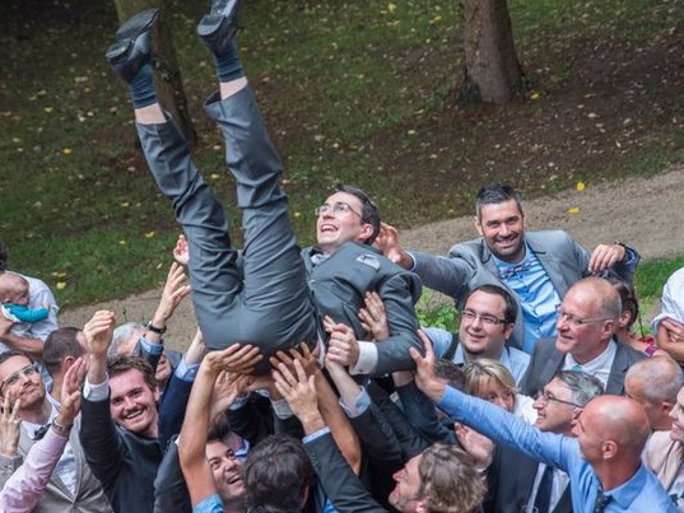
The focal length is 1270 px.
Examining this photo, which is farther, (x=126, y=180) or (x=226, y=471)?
(x=126, y=180)

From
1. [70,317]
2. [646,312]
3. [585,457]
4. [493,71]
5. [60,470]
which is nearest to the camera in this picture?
[585,457]

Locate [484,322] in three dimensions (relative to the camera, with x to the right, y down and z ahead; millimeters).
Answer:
(723, 336, 6423)

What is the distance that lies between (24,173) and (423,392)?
1134 cm

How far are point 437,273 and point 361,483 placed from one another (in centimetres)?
227

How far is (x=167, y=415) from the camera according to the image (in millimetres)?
5630

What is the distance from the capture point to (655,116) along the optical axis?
1363 cm

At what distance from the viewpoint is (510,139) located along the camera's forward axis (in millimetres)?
14090

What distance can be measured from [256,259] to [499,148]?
898cm

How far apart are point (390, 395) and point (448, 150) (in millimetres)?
8732

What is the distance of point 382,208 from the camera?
13.4 meters

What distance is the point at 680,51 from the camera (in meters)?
14.7

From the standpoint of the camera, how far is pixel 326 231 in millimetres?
6264

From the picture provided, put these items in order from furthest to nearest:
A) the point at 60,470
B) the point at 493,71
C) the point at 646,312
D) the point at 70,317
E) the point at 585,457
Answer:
the point at 493,71 → the point at 70,317 → the point at 646,312 → the point at 60,470 → the point at 585,457

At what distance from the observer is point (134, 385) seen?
5930 millimetres

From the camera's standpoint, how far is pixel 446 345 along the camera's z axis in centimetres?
664

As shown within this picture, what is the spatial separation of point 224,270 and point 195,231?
0.77 feet

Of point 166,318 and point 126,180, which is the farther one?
point 126,180

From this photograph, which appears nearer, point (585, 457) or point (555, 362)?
point (585, 457)

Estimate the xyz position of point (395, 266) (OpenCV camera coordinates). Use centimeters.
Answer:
(25, 5, 589)

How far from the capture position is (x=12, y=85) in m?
18.7

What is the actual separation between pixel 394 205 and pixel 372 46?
5.06m

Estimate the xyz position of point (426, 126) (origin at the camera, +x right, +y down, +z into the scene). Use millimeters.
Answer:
(992, -1532, 14970)
